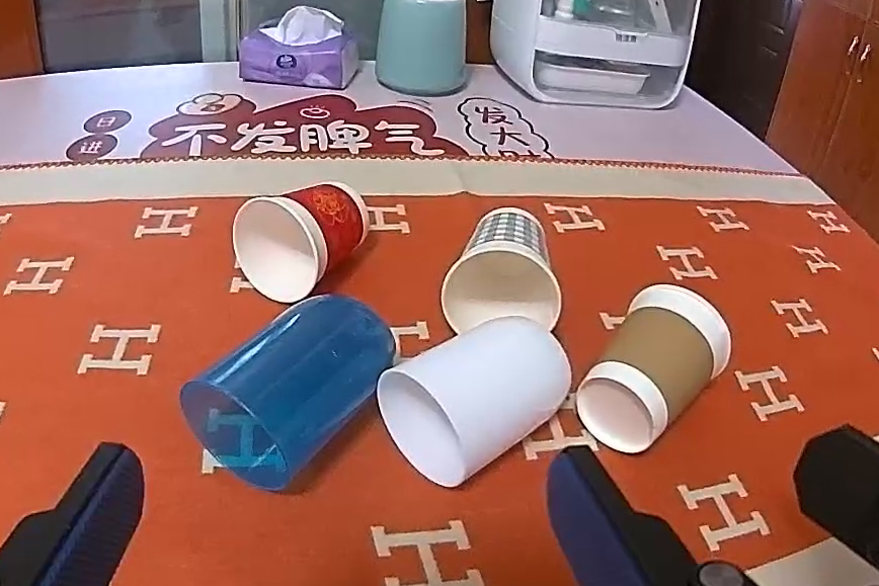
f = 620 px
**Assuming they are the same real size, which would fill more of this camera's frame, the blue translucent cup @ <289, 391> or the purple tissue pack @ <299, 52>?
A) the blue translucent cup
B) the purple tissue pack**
A) the blue translucent cup

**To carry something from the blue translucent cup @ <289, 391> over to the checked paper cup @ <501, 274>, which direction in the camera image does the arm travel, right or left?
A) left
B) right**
B) right

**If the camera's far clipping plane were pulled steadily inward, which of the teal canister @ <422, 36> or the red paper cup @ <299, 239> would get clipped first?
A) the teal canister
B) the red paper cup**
A) the teal canister

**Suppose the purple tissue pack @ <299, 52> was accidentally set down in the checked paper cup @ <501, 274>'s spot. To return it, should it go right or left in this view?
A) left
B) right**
A) left

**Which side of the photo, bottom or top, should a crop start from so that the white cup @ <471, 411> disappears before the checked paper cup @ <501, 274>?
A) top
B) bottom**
B) bottom

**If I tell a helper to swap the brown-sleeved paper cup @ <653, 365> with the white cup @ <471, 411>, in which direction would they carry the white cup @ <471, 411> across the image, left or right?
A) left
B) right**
B) right

